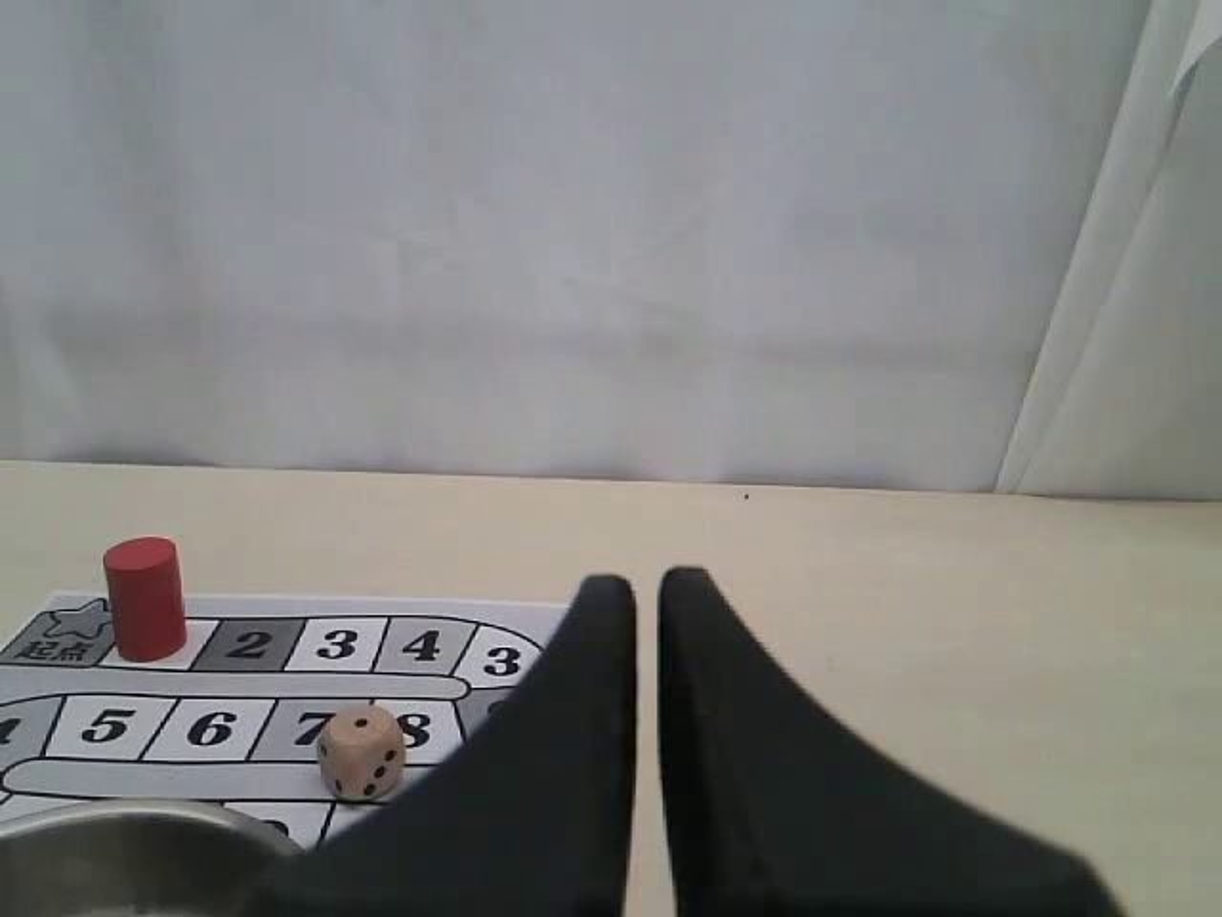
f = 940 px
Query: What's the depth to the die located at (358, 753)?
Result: 39.9 centimeters
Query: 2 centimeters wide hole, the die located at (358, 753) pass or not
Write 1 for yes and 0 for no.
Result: 0
